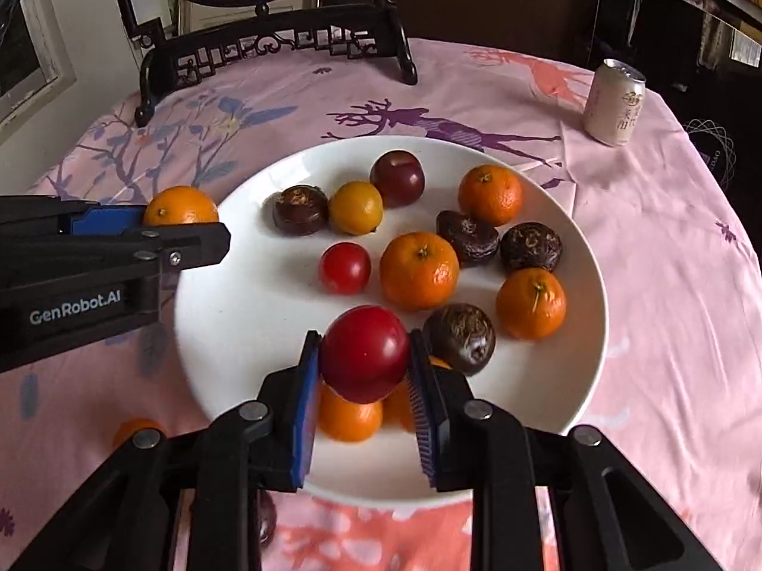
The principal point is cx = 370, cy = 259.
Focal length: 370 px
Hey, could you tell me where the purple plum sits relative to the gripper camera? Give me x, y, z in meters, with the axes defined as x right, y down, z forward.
(0.021, -0.049, 0.246)
